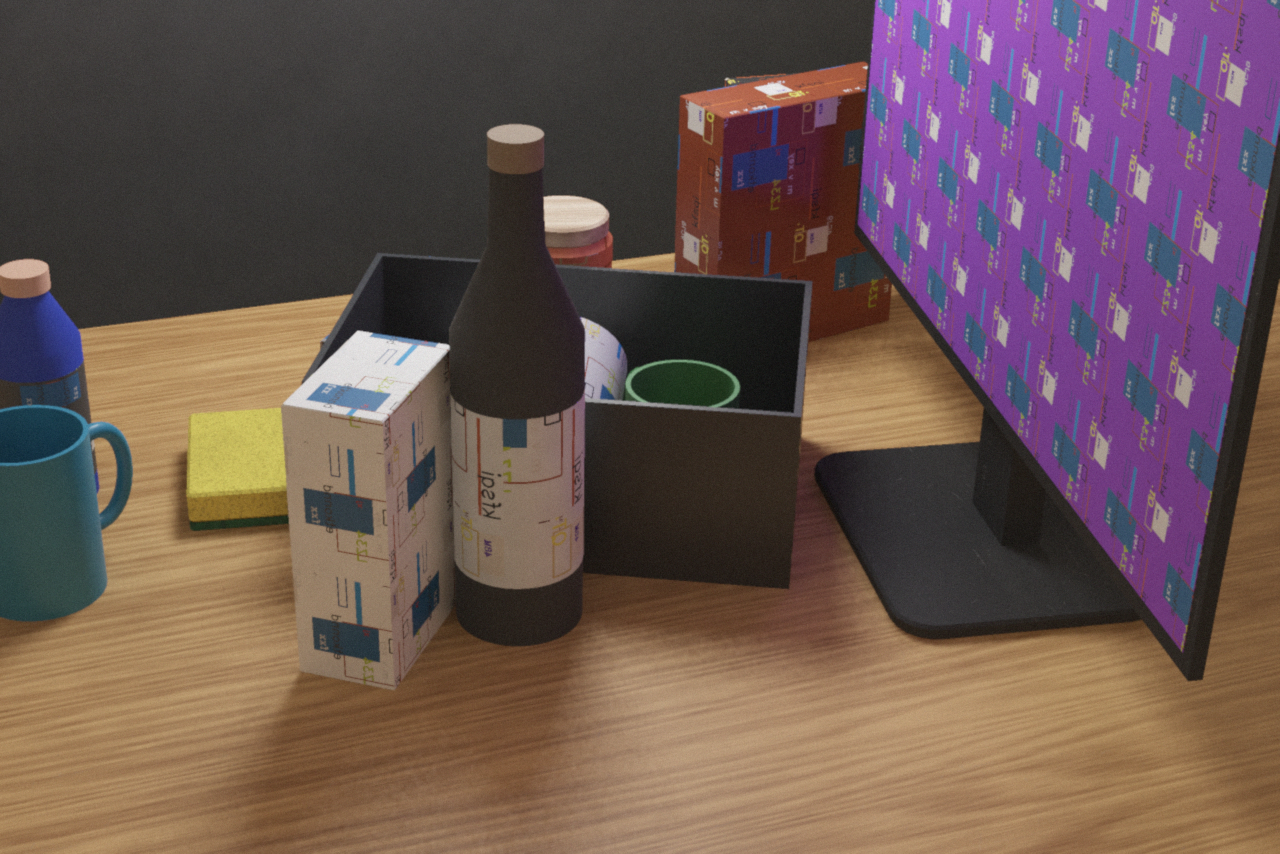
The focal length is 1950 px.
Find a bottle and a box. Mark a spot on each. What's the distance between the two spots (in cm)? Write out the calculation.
Bottle: pixel (517, 418), depth ≈ 106.9 cm
Box: pixel (371, 507), depth ≈ 104.4 cm
Difference across the image ≈ 9.0 cm
Depth difference = 106.9 - 104.4 = 2.5 cm
Distance = √(difference across the image² + depth difference²) = √(9.0² + 2.5²) = 9.3 cm
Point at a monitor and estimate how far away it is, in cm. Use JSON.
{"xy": [1070, 306], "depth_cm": 107.3}
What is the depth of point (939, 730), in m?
1.077
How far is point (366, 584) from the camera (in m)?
1.069
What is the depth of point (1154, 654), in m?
1.147
